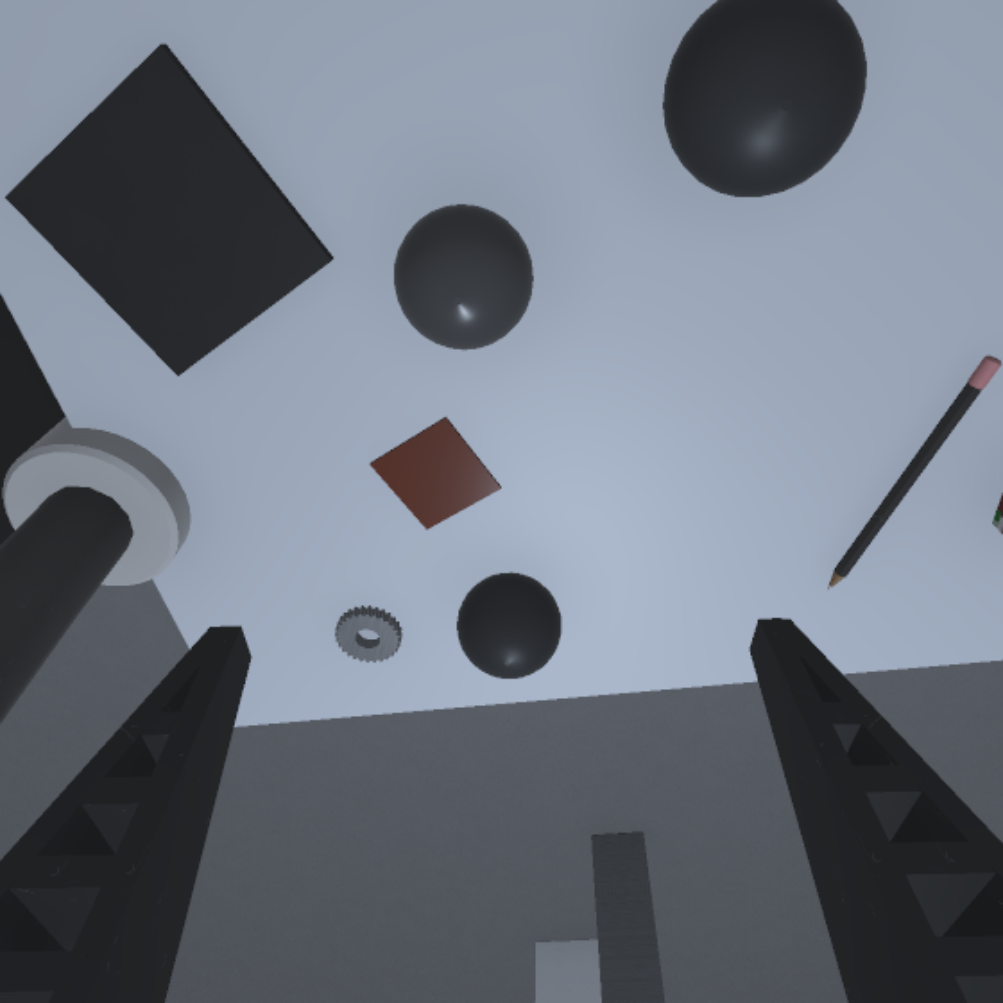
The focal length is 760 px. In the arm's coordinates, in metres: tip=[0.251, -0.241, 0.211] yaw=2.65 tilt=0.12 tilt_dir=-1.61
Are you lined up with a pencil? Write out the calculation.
Pencil: at (917, 466)
Spot straight below the gripper: (525, 226)
Gap right in the image ≈ 0.192 m
Gap up in the image ≈ -0.113 m
Image right, in the arm's axes = (cos(yaw), sin(yaw)) = (cos(2.65), sin(2.65)) = (-0.882, 0.472)
Image up, in the arm's axes = (-sin(yaw), cos(yaw)) = (-0.472, -0.882)
Move = gap right × image right + gap up × image up = 0.192 × (-0.882, 0.472) + (-0.113) × (-0.472, -0.882) = (-0.116, 0.190) m
Goal = tip + move = (0.251, -0.241) + (-0.116, 0.190) = (0.135, -0.051) m
Length of the move = √((-0.116)² + 0.190²) = 0.223 m
Lined up (within 0.02 m)? 0.223 ≥ 0.02, so no
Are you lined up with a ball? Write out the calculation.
Ball: at (462, 276)
Spot straight below the gripper: (525, 226)
Gap right in the image ≈ -0.023 m
Gap up in the image ≈ -0.006 m
Image right, in the arm's axes = (cos(yaw), sin(yaw)) = (cos(2.65), sin(2.65)) = (-0.882, 0.472)
Image up, in the arm's axes = (-sin(yaw), cos(yaw)) = (-0.472, -0.882)
Move = gap right × image right + gap up × image up = -0.023 × (-0.882, 0.472) + (-0.006) × (-0.472, -0.882) = (0.023, -0.006) m
Goal = tip + move = (0.251, -0.241) + (0.023, -0.006) = (0.274, -0.247) m
Length of the move = √(0.023² + (-0.006)²) = 0.024 m
Lined up (within 0.02 m)? 0.024 ≥ 0.02, so no
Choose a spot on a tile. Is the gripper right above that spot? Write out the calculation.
Tile: at (436, 473)
Spot straight below the gripper: (525, 226)
Gap right in the image ≈ -0.045 m
Gap up in the image ≈ -0.123 m
Image right, in the arm's axes = (cos(yaw), sin(yaw)) = (cos(2.65), sin(2.65)) = (-0.882, 0.472)
Image up, in the arm's axes = (-sin(yaw), cos(yaw)) = (-0.472, -0.882)
Move = gap right × image right + gap up × image up = -0.045 × (-0.882, 0.472) + (-0.123) × (-0.472, -0.882) = (0.098, 0.087) m
Goal = tip + move = (0.251, -0.241) + (0.098, 0.087) = (0.349, -0.154) m
Length of the move = √(0.098² + 0.087²) = 0.131 m
Lined up (within 0.02 m)? 0.131 ≥ 0.02, so no
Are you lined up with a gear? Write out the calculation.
Gear: at (373, 624)
Spot straight below the gripper: (525, 226)
Gap right in the image ≈ -0.088 m
Gap up in the image ≈ -0.222 m
Image right, in the arm's axes = (cos(yaw), sin(yaw)) = (cos(2.65), sin(2.65)) = (-0.882, 0.472)
Image up, in the arm's axes = (-sin(yaw), cos(yaw)) = (-0.472, -0.882)
Move = gap right × image right + gap up × image up = -0.088 × (-0.882, 0.472) + (-0.222) × (-0.472, -0.882) = (0.182, 0.154) m
Goal = tip + move = (0.251, -0.241) + (0.182, 0.154) = (0.433, -0.087) m
Length of the move = √(0.182² + 0.154²) = 0.238 m
Lined up (within 0.02 m)? 0.238 ≥ 0.02, so no
